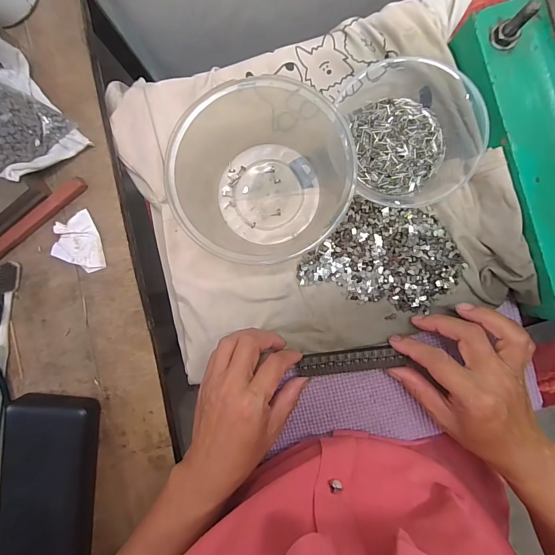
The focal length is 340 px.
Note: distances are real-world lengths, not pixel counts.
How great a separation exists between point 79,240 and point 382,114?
0.295 meters

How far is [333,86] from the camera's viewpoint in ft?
1.071

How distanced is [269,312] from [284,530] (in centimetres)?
16.4

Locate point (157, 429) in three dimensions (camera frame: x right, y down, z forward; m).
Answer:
(-0.108, 0.135, 0.313)

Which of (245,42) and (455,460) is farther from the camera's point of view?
(245,42)

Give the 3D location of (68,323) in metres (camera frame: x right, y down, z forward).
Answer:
(-0.191, 0.041, 0.309)

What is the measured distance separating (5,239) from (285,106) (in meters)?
0.283

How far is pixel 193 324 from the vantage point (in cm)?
33.2

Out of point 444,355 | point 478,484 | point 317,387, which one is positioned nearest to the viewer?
point 444,355

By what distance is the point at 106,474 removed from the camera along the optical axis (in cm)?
32.2

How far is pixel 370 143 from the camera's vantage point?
31.0cm

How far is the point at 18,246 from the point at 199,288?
0.166m

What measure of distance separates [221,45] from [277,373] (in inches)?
19.52

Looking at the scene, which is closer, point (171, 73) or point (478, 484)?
point (478, 484)

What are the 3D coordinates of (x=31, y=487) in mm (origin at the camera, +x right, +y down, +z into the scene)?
(-207, 175, 292)

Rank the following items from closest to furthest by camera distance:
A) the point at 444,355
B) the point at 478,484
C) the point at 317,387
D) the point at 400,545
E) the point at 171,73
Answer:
1. the point at 400,545
2. the point at 444,355
3. the point at 317,387
4. the point at 478,484
5. the point at 171,73

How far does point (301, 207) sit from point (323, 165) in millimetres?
46

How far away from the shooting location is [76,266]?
30.3 centimetres

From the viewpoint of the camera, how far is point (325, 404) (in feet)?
1.108

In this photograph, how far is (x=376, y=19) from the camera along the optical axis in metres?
0.313

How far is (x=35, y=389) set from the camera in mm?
313

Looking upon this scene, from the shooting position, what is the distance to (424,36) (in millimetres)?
303

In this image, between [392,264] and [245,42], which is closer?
[392,264]
